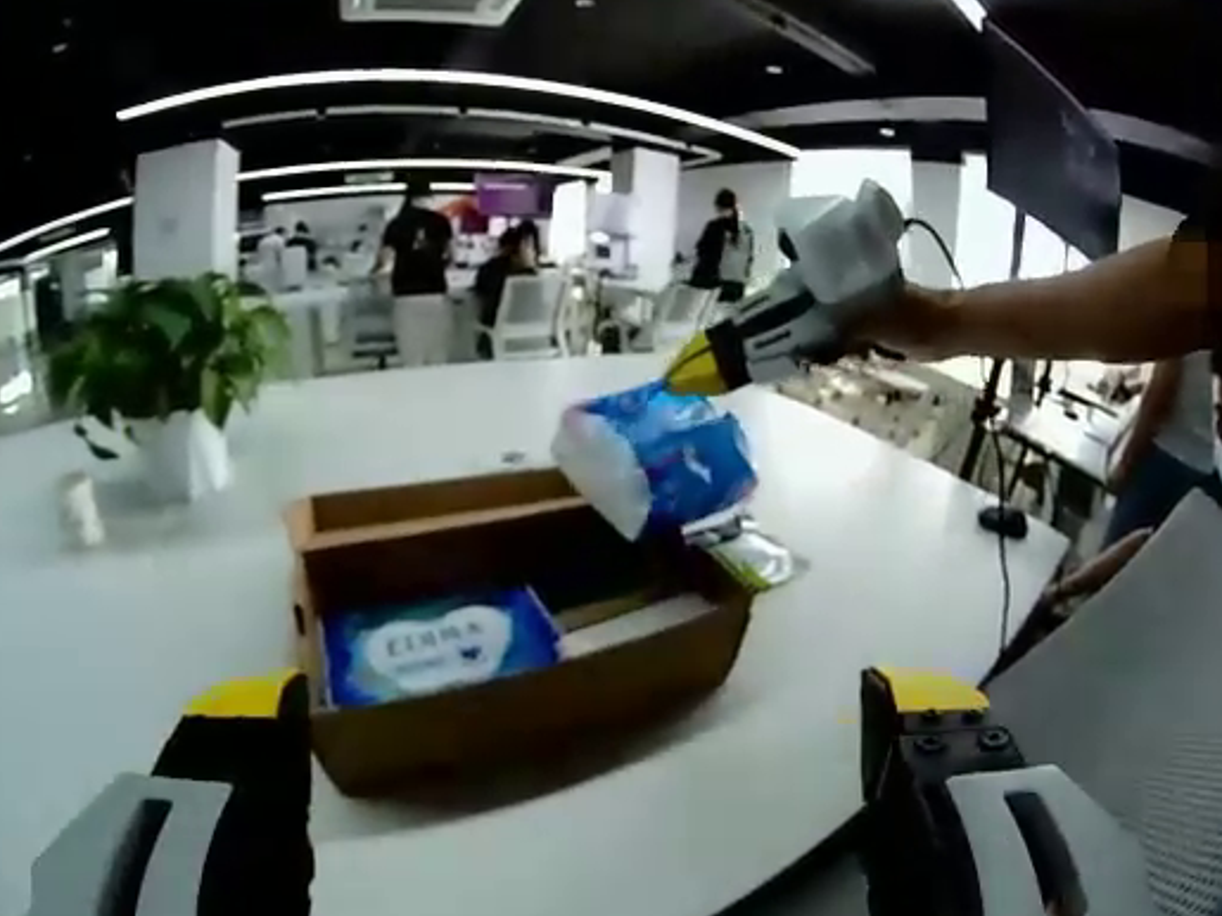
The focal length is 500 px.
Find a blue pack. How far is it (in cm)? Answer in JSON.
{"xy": [658, 459], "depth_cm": 30.9}
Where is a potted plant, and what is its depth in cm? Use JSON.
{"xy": [179, 373], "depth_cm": 43.6}
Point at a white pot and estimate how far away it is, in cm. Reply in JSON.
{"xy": [183, 447], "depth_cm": 48.6}
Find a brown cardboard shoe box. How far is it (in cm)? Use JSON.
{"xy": [437, 539], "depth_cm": 36.7}
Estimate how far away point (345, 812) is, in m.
0.22
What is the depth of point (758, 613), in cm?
42.4
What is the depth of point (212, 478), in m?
0.54
